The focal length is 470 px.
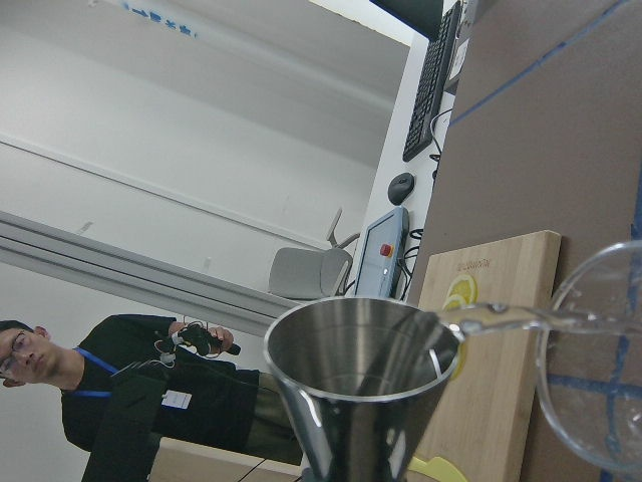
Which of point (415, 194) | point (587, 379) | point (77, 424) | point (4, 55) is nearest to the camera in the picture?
point (587, 379)

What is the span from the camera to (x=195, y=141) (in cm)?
261.7

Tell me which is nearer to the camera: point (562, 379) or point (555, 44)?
point (562, 379)

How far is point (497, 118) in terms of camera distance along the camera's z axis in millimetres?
649

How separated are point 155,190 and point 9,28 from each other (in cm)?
113.8

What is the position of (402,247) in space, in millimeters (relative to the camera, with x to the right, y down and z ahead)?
(184, 9, 1059)

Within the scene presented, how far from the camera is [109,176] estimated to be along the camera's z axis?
2.466m

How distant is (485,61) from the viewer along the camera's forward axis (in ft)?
2.447

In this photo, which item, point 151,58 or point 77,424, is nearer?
point 77,424

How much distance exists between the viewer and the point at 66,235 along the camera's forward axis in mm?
601

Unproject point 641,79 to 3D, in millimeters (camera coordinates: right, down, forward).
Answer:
(288, -147, 417)

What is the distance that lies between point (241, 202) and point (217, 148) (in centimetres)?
33.7

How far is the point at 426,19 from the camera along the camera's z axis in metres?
0.906

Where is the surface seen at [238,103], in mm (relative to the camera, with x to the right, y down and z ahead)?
(-483, -810, 2706)

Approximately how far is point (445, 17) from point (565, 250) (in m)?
1.056

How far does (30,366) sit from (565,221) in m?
1.776

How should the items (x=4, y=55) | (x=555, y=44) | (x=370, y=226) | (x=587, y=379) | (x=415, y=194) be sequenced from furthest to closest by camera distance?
(x=4, y=55) → (x=370, y=226) → (x=415, y=194) → (x=555, y=44) → (x=587, y=379)

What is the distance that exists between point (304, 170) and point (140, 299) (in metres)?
2.205

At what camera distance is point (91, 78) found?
2.516 metres

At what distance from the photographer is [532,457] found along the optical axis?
0.401 metres

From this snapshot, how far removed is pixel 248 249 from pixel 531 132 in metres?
2.164

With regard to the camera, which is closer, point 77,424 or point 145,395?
point 145,395

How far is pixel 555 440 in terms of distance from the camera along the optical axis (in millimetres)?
384
